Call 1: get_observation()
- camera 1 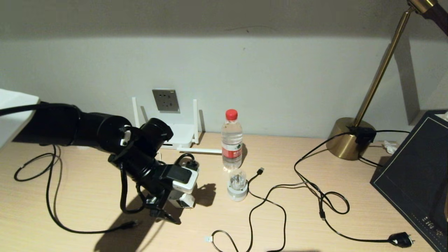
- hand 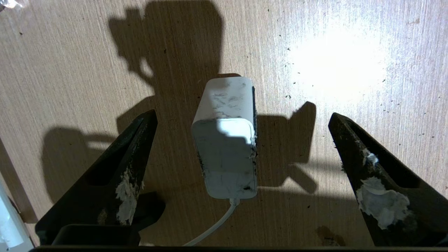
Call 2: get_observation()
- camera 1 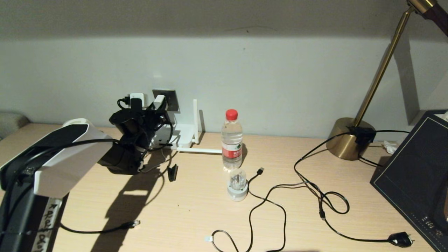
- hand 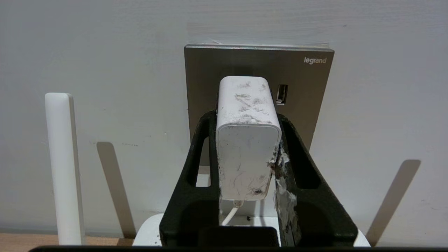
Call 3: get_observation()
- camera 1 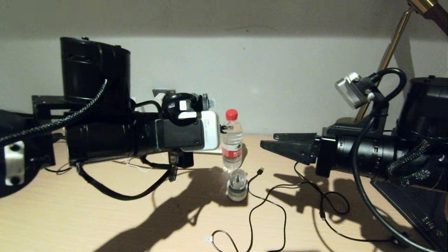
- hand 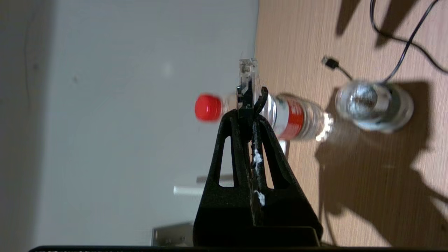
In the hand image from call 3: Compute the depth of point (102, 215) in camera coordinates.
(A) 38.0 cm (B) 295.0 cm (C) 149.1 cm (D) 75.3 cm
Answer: A
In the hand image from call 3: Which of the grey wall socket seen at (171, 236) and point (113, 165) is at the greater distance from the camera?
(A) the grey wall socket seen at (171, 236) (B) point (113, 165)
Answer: A
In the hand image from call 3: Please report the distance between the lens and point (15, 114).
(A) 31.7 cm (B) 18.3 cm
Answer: A
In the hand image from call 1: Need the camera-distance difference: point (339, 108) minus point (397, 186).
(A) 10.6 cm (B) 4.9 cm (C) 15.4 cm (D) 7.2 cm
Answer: D
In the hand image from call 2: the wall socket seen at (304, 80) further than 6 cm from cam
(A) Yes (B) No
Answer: A
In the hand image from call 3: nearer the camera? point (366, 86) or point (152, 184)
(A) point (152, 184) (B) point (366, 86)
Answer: B
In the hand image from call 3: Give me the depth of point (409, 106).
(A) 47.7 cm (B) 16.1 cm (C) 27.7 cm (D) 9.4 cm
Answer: C
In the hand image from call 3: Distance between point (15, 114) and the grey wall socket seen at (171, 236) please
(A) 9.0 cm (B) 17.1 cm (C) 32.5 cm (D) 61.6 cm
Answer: C
